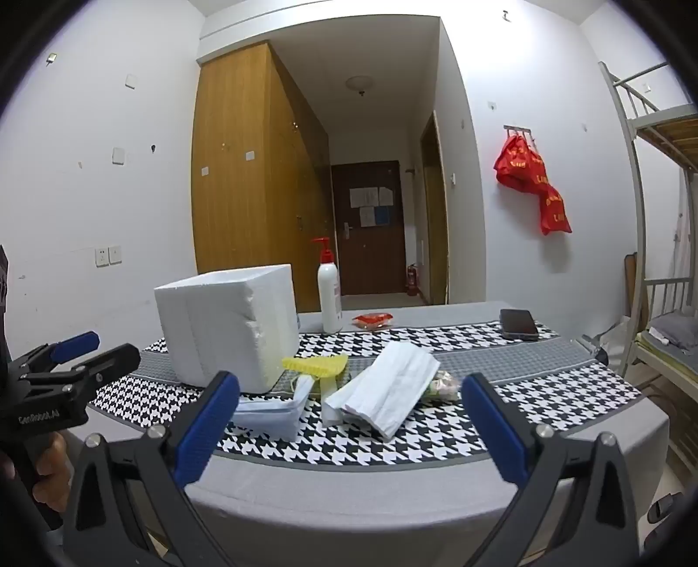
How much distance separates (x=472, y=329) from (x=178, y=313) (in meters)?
0.53

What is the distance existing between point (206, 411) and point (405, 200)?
13.457ft

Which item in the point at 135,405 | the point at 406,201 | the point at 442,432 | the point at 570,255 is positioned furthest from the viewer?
the point at 406,201

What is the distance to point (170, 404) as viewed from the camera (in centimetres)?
30.7

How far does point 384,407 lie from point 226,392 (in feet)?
0.64

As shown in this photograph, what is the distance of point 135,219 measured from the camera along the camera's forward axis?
41.49 inches

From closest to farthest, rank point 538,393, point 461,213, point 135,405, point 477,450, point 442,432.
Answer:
point 477,450, point 442,432, point 538,393, point 135,405, point 461,213

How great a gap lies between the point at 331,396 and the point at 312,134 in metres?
3.07

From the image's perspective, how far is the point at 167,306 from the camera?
0.33 metres

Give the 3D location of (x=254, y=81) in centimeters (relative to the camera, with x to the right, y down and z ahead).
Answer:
(-65.5, -148.6, 130.9)

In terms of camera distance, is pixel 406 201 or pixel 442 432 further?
pixel 406 201

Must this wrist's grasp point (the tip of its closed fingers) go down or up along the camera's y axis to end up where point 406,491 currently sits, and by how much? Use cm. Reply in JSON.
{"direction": "down", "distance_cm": 12.6}

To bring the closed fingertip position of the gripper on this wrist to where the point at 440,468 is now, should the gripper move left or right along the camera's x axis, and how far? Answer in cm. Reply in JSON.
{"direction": "right", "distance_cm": 8.2}

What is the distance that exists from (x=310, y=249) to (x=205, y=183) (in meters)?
1.27

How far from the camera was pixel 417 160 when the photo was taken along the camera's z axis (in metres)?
3.00

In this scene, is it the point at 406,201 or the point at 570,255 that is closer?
the point at 570,255

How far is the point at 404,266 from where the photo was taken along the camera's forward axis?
402.4 centimetres

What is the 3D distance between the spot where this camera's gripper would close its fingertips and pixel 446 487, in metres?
0.15

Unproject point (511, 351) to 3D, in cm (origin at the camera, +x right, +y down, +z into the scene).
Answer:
(27.4, 9.3, 38.8)

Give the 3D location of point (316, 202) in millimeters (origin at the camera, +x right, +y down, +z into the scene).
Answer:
(-375, -1060, 2858)

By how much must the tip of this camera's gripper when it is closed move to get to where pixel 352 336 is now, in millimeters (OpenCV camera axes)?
(4, 44, 406)

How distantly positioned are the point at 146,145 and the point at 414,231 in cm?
358.6

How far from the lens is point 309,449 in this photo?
0.24 meters

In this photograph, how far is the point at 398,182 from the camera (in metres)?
3.73

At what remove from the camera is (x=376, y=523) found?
148mm

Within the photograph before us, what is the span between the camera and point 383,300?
369.0cm

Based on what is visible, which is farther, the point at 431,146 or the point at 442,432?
the point at 431,146
